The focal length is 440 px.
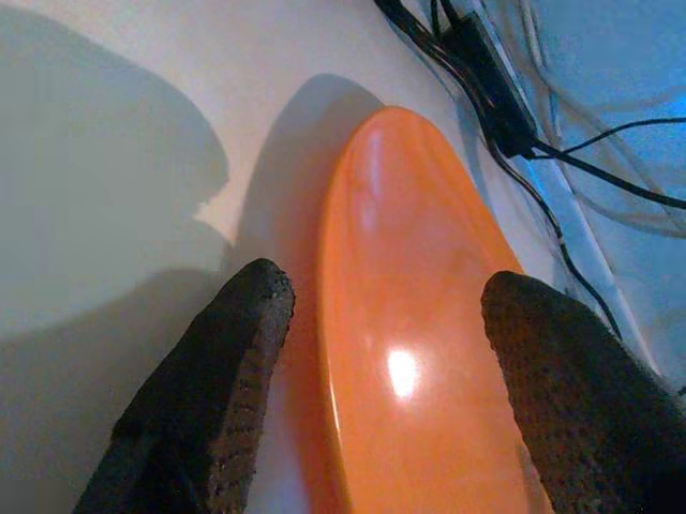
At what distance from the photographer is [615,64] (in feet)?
1.286

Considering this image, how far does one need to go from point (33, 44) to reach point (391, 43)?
0.232 m

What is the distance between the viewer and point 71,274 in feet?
0.262

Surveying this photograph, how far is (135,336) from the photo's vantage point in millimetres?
84

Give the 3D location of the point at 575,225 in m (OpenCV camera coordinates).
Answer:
(0.256, -0.043, 0.478)

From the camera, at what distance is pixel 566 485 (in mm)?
69

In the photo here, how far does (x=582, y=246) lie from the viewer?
1.592 ft

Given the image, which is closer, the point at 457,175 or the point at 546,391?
the point at 546,391

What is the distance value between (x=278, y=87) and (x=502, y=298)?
0.361 ft

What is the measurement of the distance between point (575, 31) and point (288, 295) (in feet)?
1.414

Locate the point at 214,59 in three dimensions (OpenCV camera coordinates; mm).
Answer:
(-40, -63, 132)

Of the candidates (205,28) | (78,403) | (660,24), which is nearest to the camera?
(78,403)

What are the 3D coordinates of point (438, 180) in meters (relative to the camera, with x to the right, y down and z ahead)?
(0.048, -0.043, 0.223)

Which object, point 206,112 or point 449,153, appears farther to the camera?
point 449,153

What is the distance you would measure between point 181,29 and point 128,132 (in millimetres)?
45

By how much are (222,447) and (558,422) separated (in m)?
0.054

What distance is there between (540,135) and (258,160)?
1.308ft

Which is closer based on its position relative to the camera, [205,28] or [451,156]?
[205,28]

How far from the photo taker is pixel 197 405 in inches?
2.37

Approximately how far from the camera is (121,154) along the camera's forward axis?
0.316 feet

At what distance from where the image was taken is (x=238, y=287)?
0.279ft

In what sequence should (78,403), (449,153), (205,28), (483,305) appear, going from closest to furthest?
(78,403) < (483,305) < (205,28) < (449,153)

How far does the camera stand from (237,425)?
6.7cm
